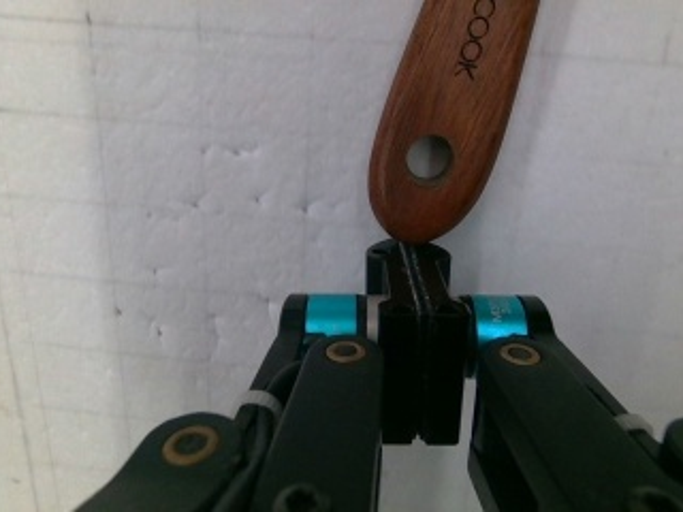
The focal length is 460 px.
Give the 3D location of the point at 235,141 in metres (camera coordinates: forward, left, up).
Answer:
(0.104, 0.023, 0.025)

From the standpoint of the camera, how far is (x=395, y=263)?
3.31 inches

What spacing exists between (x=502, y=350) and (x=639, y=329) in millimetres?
63

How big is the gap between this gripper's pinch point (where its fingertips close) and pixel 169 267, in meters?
0.06

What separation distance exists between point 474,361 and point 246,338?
0.208 ft

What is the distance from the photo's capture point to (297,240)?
0.358 feet

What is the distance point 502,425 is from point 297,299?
3.7 centimetres

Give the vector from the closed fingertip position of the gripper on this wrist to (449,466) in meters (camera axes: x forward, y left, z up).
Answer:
(0.010, -0.015, -0.049)

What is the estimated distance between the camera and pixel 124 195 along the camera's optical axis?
110 millimetres

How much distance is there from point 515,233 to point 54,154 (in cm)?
10.7

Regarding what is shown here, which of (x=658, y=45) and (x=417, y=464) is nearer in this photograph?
(x=658, y=45)

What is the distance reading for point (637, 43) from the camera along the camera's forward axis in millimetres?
90

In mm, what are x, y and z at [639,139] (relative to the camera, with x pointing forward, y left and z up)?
(95, -63, 25)

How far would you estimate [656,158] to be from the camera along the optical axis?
0.10 metres

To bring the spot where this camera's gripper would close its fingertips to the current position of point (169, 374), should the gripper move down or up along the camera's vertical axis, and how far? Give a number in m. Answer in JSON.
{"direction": "down", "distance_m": 0.024}

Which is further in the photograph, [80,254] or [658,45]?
[80,254]

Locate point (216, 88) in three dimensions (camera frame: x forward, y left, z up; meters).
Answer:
(0.101, 0.027, 0.036)

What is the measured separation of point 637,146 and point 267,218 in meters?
0.08

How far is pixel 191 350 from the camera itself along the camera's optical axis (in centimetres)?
12.0

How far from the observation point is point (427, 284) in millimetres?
78

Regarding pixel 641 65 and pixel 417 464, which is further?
pixel 417 464

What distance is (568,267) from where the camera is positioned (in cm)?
10.5

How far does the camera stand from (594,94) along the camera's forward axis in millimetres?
94

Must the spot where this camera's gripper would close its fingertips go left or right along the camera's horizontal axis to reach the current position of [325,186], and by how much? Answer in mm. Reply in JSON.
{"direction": "left", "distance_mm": 17}

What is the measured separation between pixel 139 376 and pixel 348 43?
0.10 m
